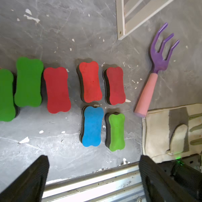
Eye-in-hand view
Q1. Do you know how far the fingertips are from the white work glove near column 174, row 129? (Unit: inches)
A1. 12.4in.

